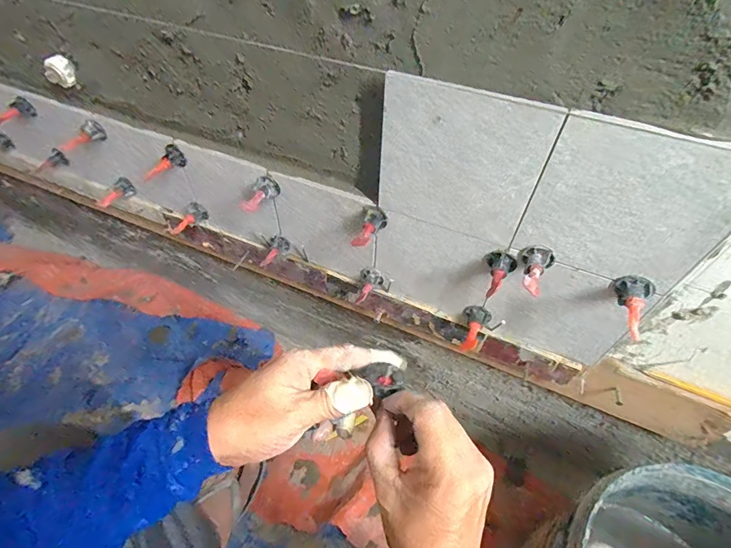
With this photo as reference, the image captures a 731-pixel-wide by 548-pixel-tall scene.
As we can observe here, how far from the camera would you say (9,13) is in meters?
0.503

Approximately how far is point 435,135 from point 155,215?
0.534 metres

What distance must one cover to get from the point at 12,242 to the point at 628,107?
1.469 metres

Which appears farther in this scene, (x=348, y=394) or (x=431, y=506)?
(x=348, y=394)

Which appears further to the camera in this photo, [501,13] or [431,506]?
[501,13]

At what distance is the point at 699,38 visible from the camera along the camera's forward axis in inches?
9.60

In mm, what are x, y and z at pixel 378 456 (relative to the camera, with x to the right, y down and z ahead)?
(9, 131, 279)

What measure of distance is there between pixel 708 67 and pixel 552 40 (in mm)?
98

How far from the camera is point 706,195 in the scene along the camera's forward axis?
0.293 metres

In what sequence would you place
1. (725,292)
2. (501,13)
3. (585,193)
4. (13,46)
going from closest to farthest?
(501,13) → (585,193) → (725,292) → (13,46)

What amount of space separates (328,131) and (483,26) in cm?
18.6

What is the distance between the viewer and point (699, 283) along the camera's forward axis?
0.373m

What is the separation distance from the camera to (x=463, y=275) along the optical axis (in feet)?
1.538

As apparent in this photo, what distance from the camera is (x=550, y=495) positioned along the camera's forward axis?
0.713m

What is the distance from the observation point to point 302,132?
0.446 metres

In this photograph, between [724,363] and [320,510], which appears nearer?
[724,363]

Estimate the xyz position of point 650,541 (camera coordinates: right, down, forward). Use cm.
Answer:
(42.7, 40.0, 58.2)

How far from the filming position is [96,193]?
2.406 ft

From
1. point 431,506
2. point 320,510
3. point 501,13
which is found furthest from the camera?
point 320,510

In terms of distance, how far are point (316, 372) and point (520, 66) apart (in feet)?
0.932

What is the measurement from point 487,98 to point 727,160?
17.2 centimetres

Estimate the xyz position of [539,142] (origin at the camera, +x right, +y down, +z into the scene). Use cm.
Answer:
(14.2, -10.7, 31.8)

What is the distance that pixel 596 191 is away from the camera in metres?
0.327
